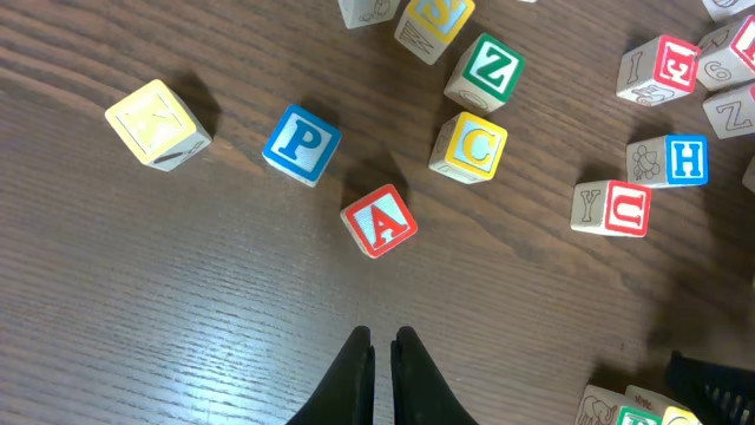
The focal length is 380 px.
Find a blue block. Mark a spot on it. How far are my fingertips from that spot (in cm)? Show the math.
Where the fingertips would meet: pixel (376, 348), depth ≈ 9.5 cm
Blue block: pixel (685, 148), depth ≈ 23.3 cm
Forward = object depth - fingertip depth = 23.3 - 9.5 = 13.8 cm
Right of the fingertips ≈ 18.8 cm
Down from the fingertips ≈ -7.3 cm
Straight-line distance = √(forward² + right² + down²) = √(13.8² + 18.8² + (-7.3)²) = 24.4 cm
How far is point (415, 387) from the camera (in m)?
0.07
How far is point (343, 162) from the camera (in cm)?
22.6
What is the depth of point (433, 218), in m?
0.23
